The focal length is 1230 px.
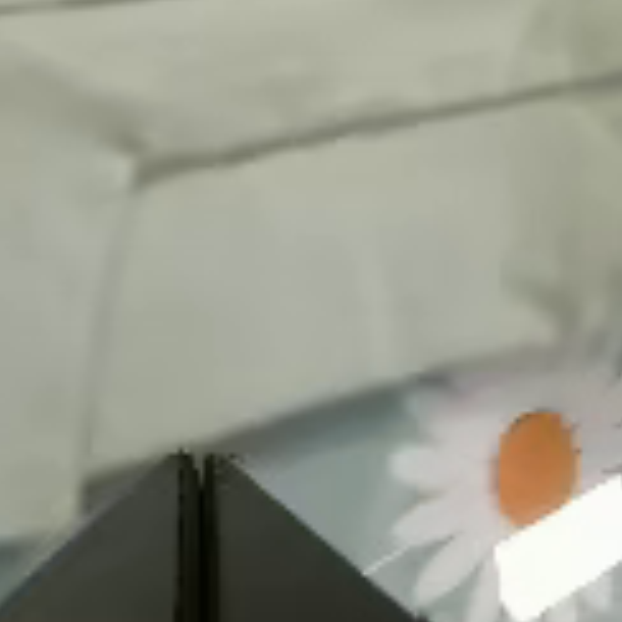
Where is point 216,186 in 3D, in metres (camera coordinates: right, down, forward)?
(-0.027, -0.036, 0.351)

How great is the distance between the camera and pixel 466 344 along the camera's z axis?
0.405 meters

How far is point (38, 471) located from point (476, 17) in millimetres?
204

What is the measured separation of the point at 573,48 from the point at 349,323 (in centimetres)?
13.1

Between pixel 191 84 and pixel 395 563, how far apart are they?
163 mm

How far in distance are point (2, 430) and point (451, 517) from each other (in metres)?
0.157

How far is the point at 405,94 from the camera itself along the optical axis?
1.273 feet

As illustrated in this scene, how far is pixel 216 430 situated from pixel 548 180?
0.151 metres

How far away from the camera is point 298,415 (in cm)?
36.9

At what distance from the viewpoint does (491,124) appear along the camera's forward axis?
408mm

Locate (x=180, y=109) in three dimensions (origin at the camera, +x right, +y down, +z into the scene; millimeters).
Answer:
(-37, -57, 344)

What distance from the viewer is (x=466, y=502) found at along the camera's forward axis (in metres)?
0.407

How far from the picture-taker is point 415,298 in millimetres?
393

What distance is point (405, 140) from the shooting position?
0.389m

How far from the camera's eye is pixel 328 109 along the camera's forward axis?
0.372 m

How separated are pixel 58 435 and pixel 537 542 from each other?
0.182 metres

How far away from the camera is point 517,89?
0.414 metres

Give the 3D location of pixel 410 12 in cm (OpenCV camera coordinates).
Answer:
(3.1, -9.4, 38.8)
